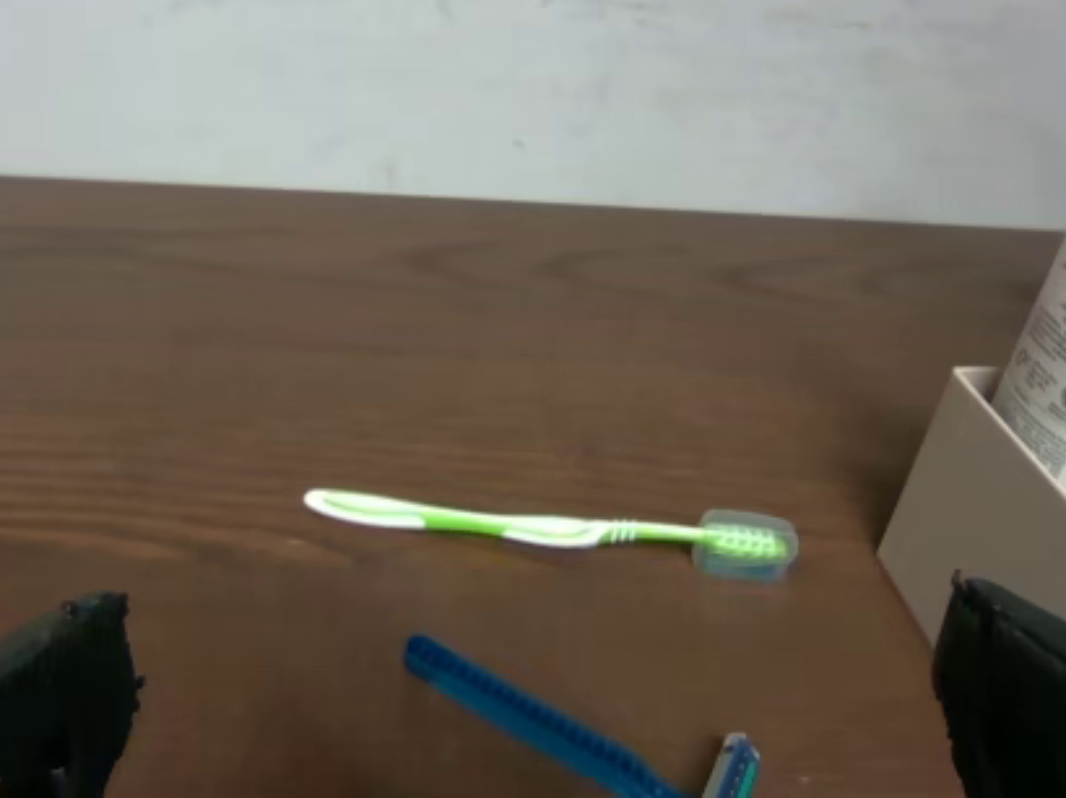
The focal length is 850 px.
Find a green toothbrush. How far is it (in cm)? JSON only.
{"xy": [747, 547], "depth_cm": 31.5}
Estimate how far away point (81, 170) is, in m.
0.597
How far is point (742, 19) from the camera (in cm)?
55.3
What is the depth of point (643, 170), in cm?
60.7
